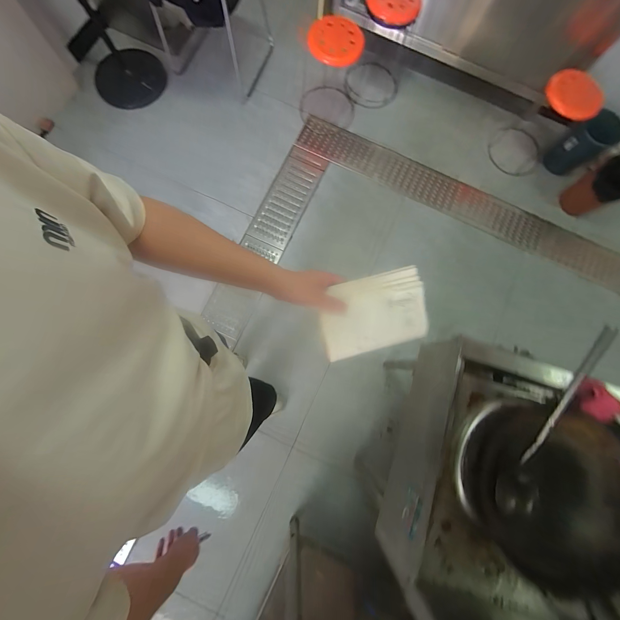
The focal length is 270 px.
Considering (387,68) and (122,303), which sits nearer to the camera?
(122,303)

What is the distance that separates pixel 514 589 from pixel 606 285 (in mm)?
2032

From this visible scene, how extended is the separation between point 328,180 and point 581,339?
168.8cm

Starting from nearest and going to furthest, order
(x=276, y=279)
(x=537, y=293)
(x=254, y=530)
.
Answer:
(x=276, y=279) < (x=254, y=530) < (x=537, y=293)

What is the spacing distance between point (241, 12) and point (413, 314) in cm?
250.7

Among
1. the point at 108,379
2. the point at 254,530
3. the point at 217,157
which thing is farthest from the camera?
the point at 217,157

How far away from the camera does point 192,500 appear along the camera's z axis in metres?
1.463

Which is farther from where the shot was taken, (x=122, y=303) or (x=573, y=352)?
(x=573, y=352)

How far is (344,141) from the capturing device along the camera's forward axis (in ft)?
5.740

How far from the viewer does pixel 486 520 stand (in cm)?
63.4

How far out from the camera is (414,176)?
68.39 inches

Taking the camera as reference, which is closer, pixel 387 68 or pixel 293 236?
pixel 293 236

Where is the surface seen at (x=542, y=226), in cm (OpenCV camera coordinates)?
(149.7, -53.8, 173.8)

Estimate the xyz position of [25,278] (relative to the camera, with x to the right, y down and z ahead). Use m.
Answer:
(-0.194, -0.021, 0.184)

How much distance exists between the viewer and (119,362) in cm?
23.4

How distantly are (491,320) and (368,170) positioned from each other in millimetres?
1211

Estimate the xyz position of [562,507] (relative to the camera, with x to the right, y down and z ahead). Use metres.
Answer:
(0.586, 0.458, 0.625)

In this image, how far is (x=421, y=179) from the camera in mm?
1732

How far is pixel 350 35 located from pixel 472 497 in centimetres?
202.7

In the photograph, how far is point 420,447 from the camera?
133.3 cm

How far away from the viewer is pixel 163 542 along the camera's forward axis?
59.8 cm

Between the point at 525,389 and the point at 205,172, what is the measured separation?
1.948 m

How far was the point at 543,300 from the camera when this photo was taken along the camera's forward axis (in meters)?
1.553
